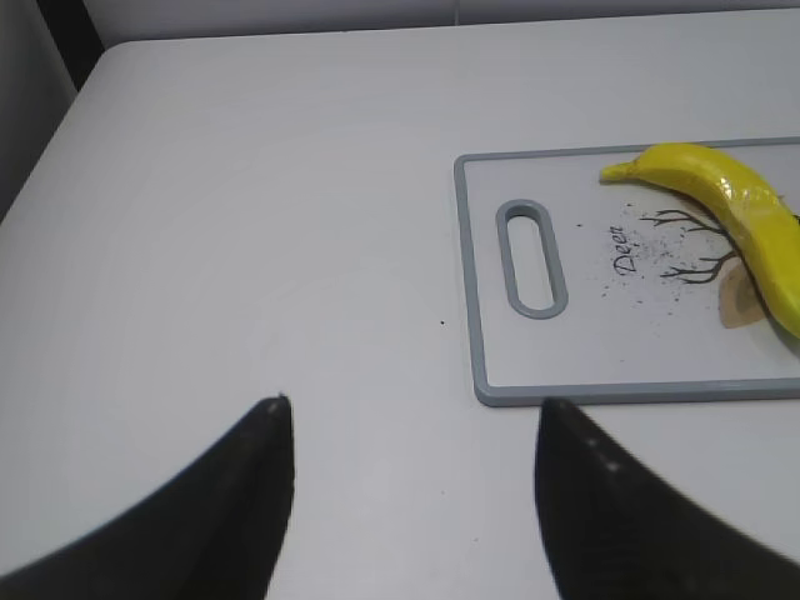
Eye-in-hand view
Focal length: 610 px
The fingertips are twenty-two centimetres off the tabletop.
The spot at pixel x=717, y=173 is four centimetres above the tabletop.
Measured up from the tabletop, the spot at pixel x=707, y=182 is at three centimetres.
